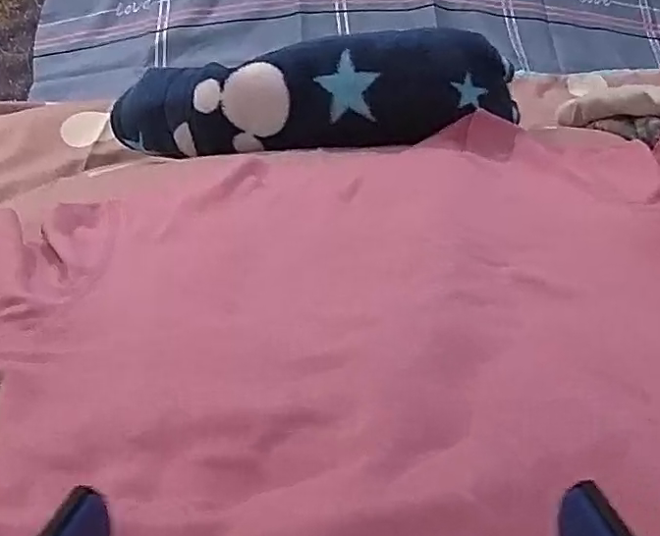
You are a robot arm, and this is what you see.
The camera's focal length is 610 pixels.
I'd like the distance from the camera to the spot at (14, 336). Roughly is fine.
11 in

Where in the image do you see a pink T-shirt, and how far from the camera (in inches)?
(346, 375), 10 in

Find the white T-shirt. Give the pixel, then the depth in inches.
not in view

